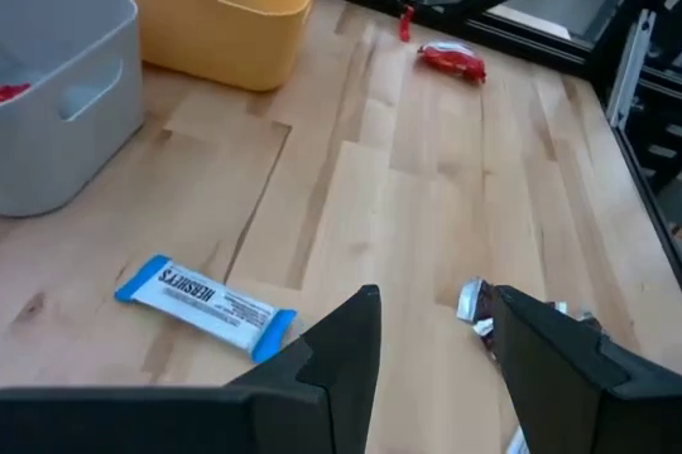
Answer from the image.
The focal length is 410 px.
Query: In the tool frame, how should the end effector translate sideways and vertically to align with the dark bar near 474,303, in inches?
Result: 1.5 inches right, then 3.4 inches down
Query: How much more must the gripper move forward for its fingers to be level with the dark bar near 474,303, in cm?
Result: Approx. 14.8 centimeters
